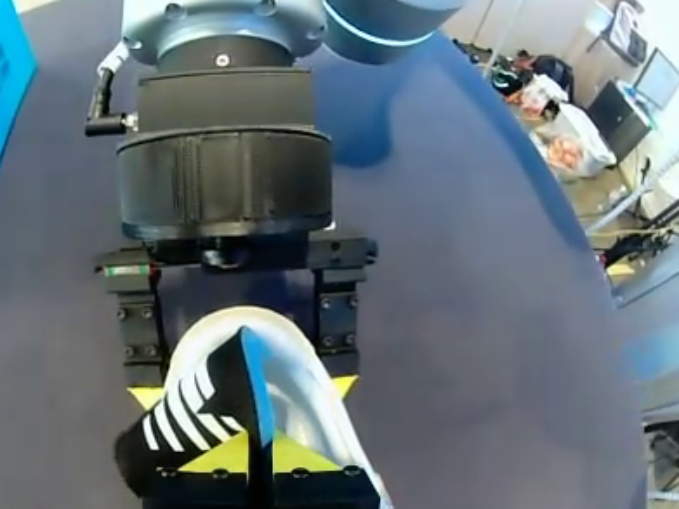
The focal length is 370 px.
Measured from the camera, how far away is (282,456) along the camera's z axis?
9.2 cm

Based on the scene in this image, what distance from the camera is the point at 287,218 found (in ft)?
0.298

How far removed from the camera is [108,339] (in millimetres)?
207

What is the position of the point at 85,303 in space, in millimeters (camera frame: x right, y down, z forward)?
(-178, 32, 214)

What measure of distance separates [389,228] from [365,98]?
6.85 inches

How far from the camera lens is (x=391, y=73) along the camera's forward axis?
1.414 feet

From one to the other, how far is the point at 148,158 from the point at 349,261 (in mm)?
103

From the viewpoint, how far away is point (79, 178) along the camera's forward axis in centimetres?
25.9

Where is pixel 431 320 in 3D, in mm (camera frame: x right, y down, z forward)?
(72, 49, 276)

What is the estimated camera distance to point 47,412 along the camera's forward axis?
17.0 cm

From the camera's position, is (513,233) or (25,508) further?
(513,233)

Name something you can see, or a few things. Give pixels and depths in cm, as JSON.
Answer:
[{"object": "insole", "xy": [205, 407], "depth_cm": 10.5}]

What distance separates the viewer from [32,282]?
207 millimetres

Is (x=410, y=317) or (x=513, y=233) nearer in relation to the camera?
(x=410, y=317)

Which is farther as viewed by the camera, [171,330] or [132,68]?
[132,68]

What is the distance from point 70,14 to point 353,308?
2.209 ft

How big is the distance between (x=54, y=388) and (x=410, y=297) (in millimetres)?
269

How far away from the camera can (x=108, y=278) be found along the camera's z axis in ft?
0.483
